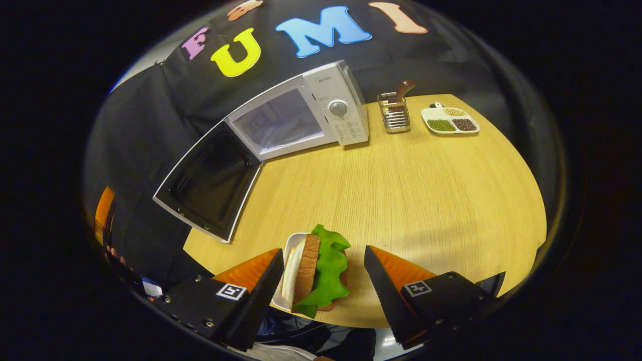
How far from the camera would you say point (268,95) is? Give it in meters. It's about 0.324 m away.
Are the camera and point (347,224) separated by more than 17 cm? yep
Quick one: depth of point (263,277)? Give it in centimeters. That's 9.1 cm.
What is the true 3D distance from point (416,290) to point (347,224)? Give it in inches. I'd say 9.0 in.
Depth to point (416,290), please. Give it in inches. Roughly 2.4 in.
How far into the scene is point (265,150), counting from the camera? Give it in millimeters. Somewhere near 528 mm.
